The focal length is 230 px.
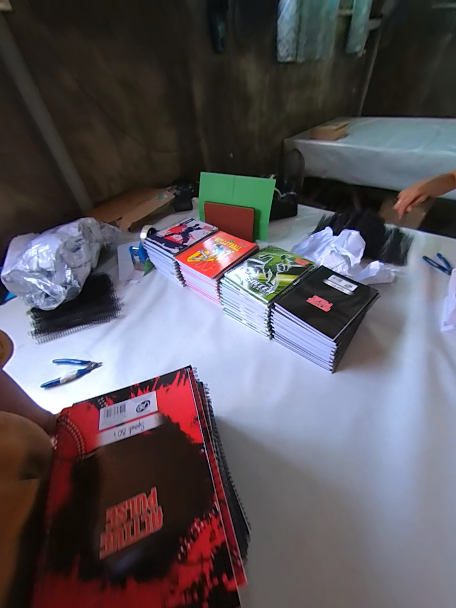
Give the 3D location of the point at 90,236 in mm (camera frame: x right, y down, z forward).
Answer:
(-457, -225, 772)

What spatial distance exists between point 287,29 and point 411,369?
83.03 inches

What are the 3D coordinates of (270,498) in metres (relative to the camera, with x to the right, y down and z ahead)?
(0.072, 0.332, 0.398)

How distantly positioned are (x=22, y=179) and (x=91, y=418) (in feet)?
4.058

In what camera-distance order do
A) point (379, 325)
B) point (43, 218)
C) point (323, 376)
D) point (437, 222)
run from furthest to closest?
point (437, 222) > point (43, 218) > point (379, 325) > point (323, 376)

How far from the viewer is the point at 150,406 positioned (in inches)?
10.58

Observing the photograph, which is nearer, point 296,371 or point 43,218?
point 296,371

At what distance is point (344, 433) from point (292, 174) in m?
1.523

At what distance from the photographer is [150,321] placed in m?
0.657

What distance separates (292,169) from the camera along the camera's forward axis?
4.866 ft

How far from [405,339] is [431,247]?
48.6 centimetres

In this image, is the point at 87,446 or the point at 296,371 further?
the point at 296,371

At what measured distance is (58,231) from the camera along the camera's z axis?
0.720 meters

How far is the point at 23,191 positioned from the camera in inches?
40.57

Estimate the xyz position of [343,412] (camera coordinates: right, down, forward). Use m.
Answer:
(0.228, 0.215, 0.460)

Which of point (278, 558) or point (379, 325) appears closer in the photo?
point (278, 558)

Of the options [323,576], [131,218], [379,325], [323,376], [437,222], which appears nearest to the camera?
[323,576]

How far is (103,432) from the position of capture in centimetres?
25.0

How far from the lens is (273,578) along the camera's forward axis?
0.338 metres

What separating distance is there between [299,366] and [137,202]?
102.0cm

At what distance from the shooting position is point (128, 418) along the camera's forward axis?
0.261 metres

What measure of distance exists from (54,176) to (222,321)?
1.030 metres

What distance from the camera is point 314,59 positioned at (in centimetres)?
185.0
